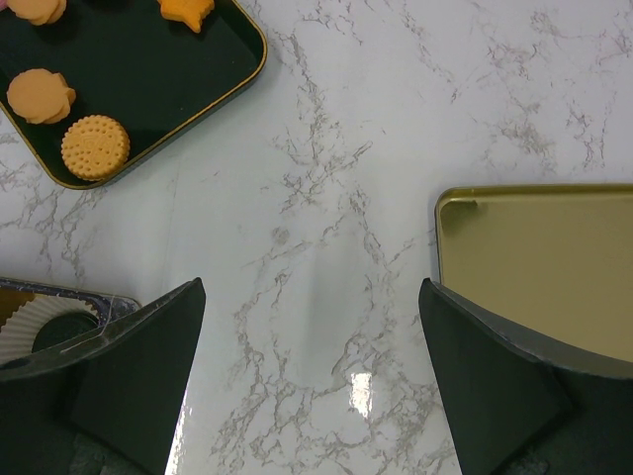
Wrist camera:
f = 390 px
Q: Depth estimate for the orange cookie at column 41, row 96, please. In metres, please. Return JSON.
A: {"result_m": 0.276}
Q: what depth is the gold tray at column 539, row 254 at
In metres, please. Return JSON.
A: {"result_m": 0.274}
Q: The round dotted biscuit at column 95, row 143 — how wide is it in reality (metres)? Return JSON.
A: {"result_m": 0.047}
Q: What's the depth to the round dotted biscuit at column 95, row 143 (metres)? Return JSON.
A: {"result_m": 0.275}
